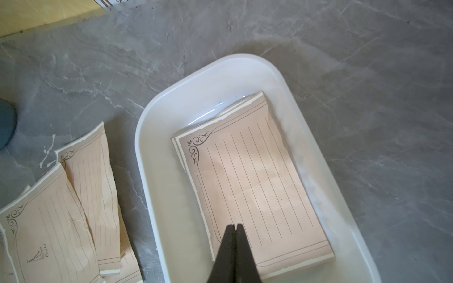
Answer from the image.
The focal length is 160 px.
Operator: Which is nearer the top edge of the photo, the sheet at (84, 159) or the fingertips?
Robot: The sheet at (84, 159) is nearer the top of the photo than the fingertips.
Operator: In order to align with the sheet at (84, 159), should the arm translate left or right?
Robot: That's left.
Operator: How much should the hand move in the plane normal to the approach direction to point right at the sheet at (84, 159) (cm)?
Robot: Move 22.8 cm to the left and 4.3 cm down.
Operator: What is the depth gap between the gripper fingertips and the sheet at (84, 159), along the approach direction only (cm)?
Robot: Roughly 14.2 cm ahead of the tips.
